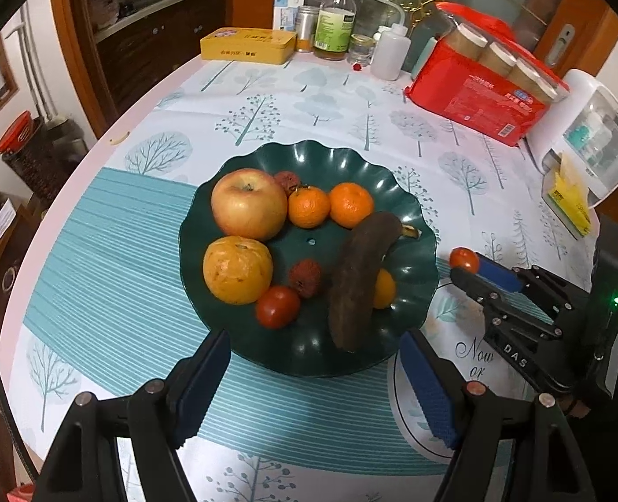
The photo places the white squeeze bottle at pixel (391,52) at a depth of 0.41m.
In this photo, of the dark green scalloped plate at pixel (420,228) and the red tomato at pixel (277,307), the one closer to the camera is the red tomato.
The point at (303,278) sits 0.21m from the camera.
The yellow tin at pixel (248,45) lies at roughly 0.40m from the camera.
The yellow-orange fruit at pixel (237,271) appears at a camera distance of 0.18m.
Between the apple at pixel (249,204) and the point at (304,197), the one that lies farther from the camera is the point at (304,197).
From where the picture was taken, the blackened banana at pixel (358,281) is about 0.19m away.
